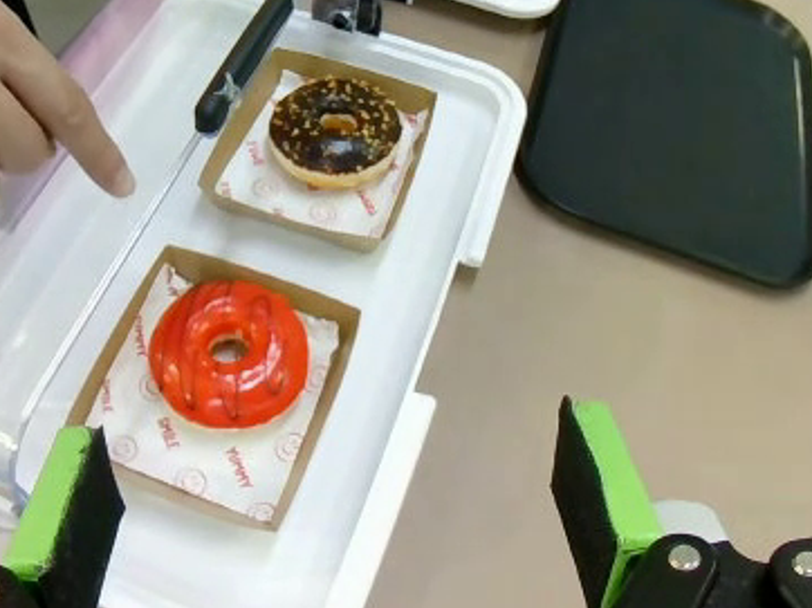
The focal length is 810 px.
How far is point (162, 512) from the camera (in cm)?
43.6
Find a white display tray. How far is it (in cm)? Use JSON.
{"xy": [263, 602], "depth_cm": 40.7}
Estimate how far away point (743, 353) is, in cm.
50.3
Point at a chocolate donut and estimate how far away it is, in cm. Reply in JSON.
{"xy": [339, 126], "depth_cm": 57.2}
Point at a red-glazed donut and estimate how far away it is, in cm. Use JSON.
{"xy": [243, 391], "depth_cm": 44.2}
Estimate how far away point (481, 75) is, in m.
0.61
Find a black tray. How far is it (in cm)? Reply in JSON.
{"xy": [671, 131], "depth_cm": 61.0}
